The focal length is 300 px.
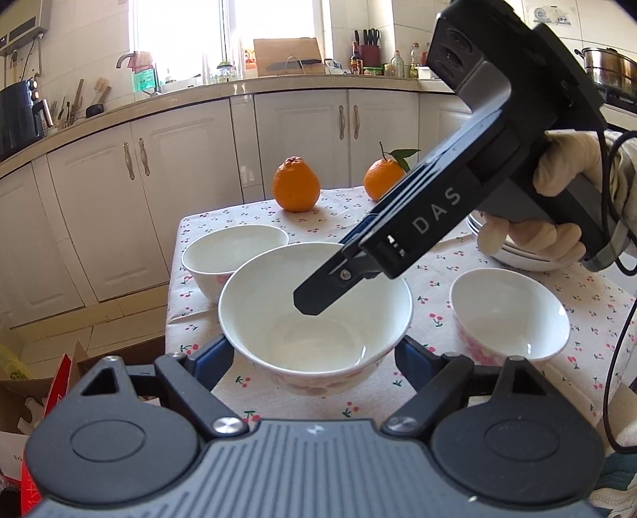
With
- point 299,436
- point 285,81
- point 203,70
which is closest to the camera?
point 299,436

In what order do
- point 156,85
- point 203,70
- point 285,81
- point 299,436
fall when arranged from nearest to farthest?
point 299,436 → point 285,81 → point 156,85 → point 203,70

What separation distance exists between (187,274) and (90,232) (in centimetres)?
92.4

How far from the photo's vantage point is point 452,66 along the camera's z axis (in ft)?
0.434

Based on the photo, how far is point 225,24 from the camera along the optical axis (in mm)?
1153

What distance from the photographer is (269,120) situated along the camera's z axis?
39.53 inches

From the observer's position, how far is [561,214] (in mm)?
122

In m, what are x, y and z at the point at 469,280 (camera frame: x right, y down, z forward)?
(0.145, 0.012, 0.253)

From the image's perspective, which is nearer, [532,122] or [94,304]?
[532,122]

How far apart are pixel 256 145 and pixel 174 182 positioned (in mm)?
339

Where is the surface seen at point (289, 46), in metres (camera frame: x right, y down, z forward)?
(-0.135, -1.160, 1.241)

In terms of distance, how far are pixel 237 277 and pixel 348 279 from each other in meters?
0.073

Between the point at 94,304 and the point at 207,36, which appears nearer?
the point at 94,304

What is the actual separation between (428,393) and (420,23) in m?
1.868

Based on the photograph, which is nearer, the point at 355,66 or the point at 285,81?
the point at 285,81

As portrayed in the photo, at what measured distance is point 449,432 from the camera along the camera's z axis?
0.170 ft

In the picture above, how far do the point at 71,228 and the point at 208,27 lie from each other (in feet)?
4.075

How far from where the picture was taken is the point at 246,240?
0.335 meters

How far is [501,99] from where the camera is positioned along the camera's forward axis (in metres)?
0.104

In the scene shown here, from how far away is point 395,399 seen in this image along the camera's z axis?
196 mm

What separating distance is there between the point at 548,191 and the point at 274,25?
1773 mm

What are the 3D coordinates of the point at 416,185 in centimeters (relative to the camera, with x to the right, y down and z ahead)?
(4.1, -3.3, 11.3)

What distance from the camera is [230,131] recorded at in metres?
0.972
